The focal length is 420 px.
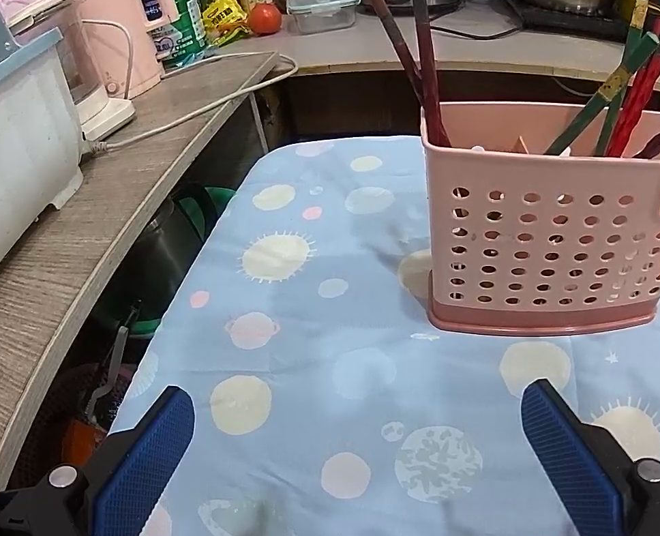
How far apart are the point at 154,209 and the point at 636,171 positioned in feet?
1.276

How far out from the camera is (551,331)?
267 mm

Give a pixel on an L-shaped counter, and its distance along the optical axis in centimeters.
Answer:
(32, 258), 33.7 centimeters

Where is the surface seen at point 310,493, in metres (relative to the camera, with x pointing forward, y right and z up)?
(0.228, -0.013, -0.136)

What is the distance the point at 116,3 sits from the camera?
503 millimetres

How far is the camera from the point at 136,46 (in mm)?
572

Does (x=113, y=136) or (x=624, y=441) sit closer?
(x=624, y=441)

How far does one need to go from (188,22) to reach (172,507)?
804mm

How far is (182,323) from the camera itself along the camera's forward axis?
0.340 m

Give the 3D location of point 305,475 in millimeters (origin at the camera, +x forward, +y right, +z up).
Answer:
(236, -16, -128)

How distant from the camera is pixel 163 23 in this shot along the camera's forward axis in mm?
581

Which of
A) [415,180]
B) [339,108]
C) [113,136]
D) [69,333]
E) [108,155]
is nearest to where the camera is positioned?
[69,333]

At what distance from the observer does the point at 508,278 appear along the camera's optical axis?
0.246m

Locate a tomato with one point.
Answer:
[262,20]

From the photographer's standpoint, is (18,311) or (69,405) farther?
(69,405)

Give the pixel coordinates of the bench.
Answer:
(286,366)

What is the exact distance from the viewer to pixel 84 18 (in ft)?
1.566

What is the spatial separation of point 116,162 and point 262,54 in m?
0.339

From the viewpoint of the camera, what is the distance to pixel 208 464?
0.250 meters

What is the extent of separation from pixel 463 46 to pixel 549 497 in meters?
0.676
